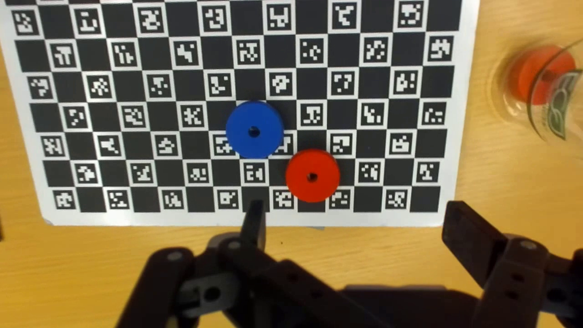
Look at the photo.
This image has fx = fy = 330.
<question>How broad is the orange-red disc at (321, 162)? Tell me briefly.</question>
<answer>I'd say 3.6 cm.</answer>
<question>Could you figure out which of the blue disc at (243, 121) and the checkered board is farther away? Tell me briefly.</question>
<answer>Looks like the checkered board.</answer>
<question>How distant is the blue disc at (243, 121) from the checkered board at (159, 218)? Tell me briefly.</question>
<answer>Close to 10.0 cm.</answer>
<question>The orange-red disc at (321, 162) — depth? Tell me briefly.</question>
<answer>22.0 cm, roughly.</answer>
